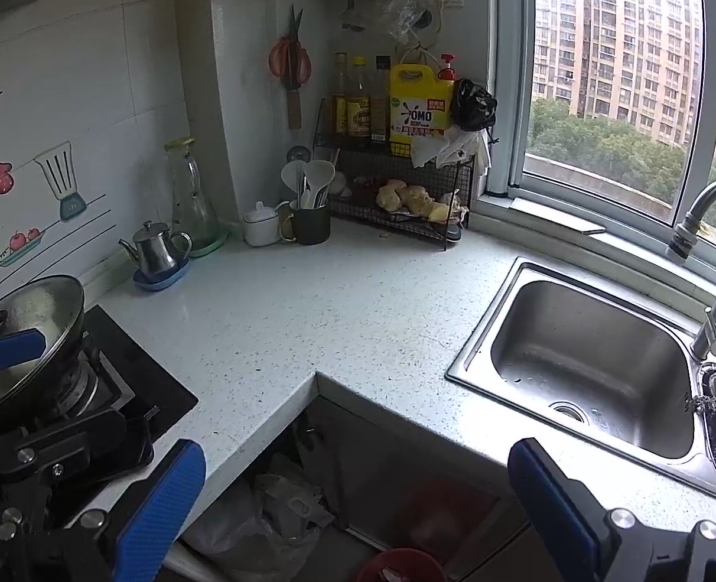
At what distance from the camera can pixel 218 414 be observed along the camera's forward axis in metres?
0.399

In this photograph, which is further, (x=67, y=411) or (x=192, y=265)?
(x=192, y=265)

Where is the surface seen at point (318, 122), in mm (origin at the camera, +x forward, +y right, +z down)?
(814, -96, -421)

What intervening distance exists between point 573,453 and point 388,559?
0.594 metres

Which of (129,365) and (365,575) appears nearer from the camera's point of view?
(129,365)

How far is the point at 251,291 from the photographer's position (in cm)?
61.3

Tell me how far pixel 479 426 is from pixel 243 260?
21.44 inches

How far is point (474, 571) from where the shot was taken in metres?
0.572

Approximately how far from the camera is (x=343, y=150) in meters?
0.832

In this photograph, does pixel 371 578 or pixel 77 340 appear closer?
pixel 77 340

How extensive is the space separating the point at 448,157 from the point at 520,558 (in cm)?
74.7

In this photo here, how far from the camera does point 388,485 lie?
0.537m

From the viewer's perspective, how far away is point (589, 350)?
64.9 centimetres

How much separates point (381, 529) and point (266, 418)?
530mm

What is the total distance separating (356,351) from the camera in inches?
19.24

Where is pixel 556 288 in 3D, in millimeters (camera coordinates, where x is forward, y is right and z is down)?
(649, 403, -15)

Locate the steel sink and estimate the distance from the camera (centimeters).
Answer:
(592, 366), 65.5 centimeters

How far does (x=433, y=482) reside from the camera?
1.472 ft

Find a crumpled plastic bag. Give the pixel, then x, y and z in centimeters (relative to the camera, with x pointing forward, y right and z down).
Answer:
(261, 532), at (58.5, -20.0, 48.2)
